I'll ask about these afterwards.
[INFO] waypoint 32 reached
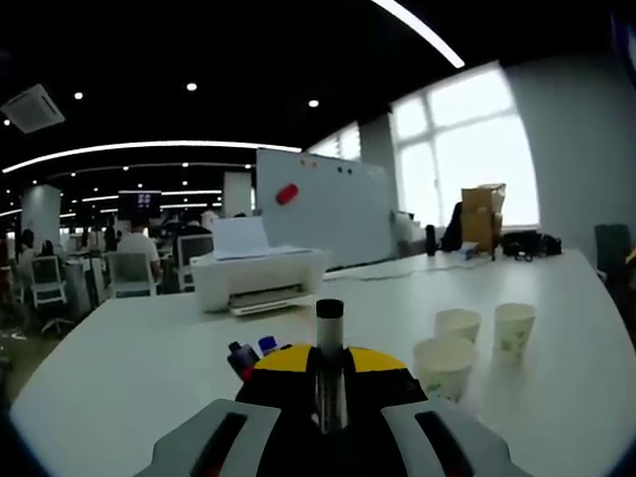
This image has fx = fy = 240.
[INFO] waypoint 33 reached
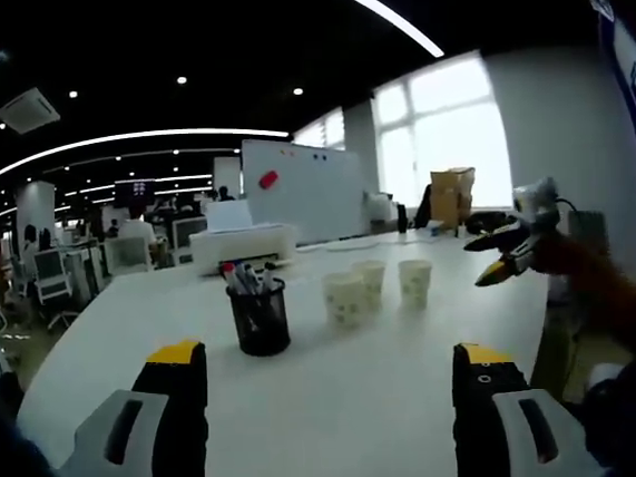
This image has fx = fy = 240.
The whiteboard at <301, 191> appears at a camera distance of 137.1 cm.
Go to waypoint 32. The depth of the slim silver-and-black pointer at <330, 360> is 10.7 cm.
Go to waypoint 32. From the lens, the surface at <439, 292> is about 65.9 cm away.
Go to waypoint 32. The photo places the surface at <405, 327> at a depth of 45.3 cm.
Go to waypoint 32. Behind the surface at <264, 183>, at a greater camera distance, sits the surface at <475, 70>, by 57.7 cm.
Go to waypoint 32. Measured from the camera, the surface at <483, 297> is 53.8 cm away.
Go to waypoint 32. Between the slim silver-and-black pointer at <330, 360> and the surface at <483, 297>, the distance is 64.8 cm.
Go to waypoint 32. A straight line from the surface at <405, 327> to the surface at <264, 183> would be 85.2 cm long.
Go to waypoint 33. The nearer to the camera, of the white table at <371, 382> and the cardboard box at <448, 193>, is the white table.
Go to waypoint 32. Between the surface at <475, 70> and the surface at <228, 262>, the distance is 289.0 cm.
